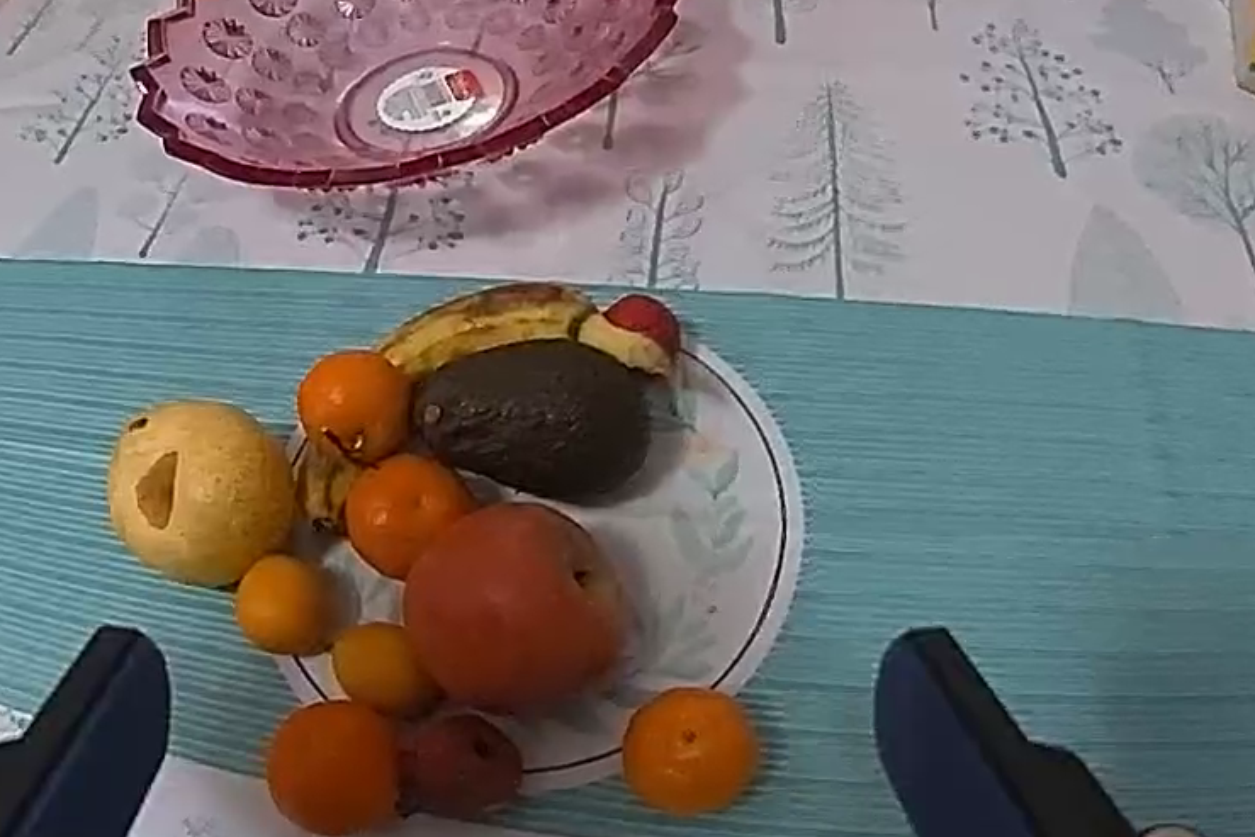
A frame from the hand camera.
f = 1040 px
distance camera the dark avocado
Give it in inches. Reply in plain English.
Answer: Depth: 13.5 in.
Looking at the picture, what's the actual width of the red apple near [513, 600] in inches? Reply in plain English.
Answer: 2.6 in
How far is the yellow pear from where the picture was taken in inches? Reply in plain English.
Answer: Maybe 13.6 in.
